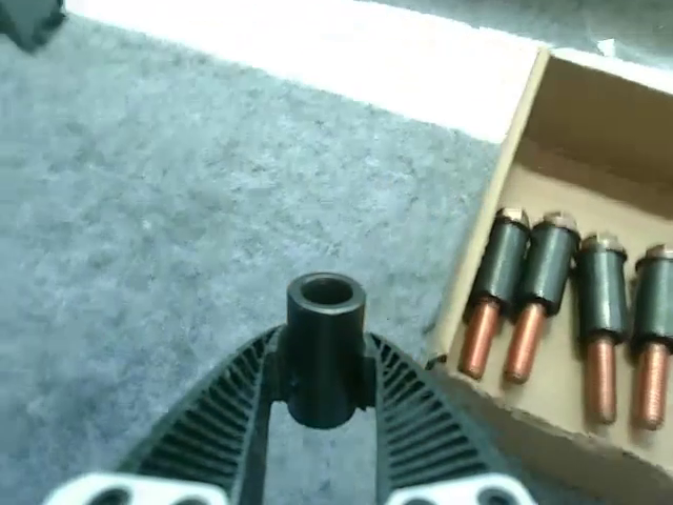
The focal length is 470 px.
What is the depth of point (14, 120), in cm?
24.2
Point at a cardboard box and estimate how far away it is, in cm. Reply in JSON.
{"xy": [587, 146], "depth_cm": 23.8}
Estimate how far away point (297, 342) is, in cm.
10.9
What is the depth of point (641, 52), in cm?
30.4
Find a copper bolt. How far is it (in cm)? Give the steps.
Location: (529, 323)
Opposite edges: (514, 382), (534, 303)
Apparent size = √((534 - 514)² + (382 - 303)²) = 81 px
True size ≈ 3.2 cm
Depth = focal length × true size / apparent size = 470 × 3.2 / 81 = 18.6 cm
